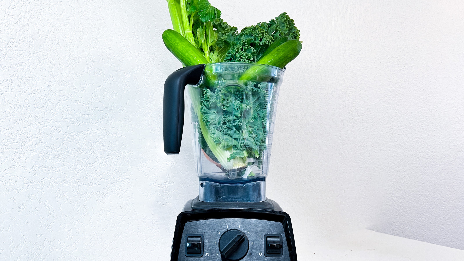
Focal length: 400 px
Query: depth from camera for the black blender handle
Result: 62.1 cm
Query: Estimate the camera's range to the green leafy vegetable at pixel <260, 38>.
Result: 68.7 cm
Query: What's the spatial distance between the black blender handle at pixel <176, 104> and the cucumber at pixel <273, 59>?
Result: 18.2 cm
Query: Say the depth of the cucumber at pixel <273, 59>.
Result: 67.2 cm
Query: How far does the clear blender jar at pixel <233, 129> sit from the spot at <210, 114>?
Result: 4.5 cm
